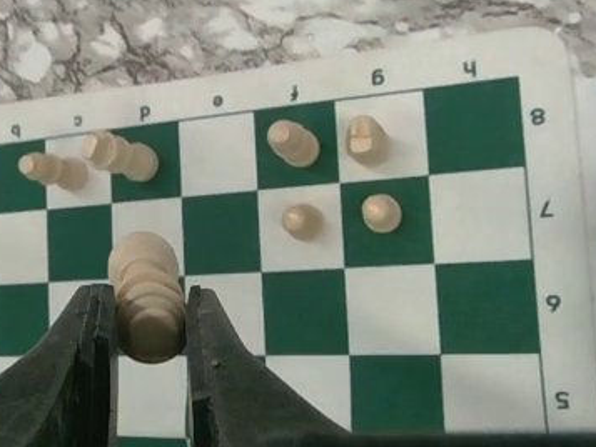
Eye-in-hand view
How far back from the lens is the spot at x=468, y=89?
approx. 31.4 centimeters
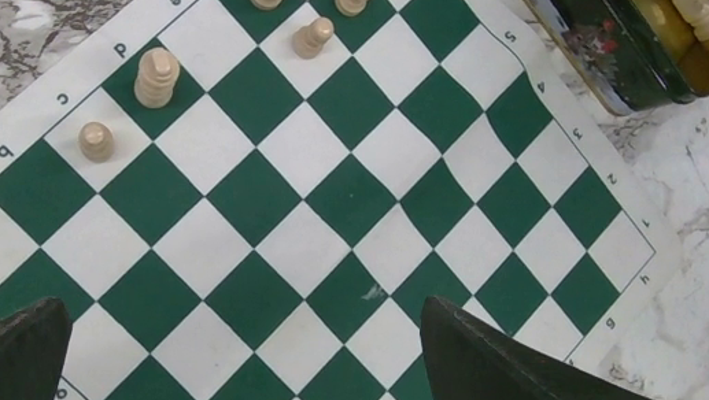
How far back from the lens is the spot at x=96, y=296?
approx. 27.1 centimeters
